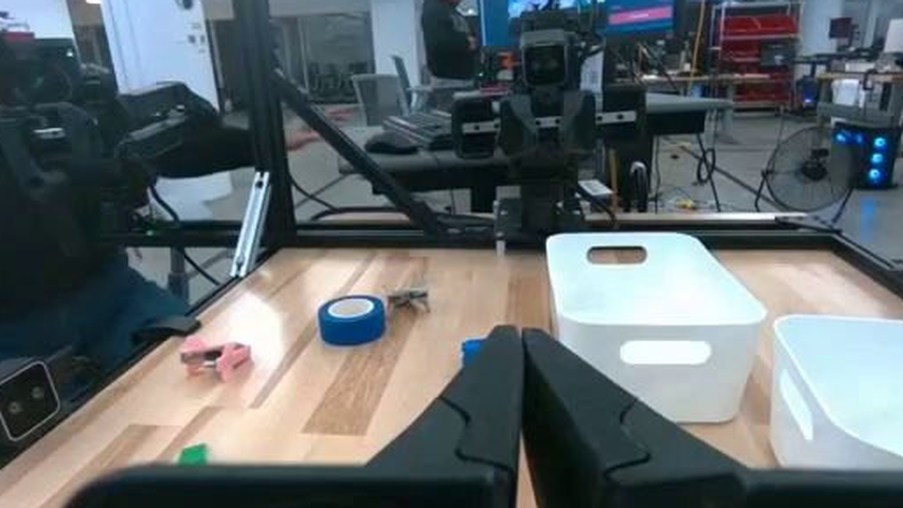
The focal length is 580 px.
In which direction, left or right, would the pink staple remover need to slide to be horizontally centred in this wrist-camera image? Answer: right
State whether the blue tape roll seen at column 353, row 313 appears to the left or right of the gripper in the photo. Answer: left
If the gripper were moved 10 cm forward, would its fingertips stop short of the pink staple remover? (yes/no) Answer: Yes.
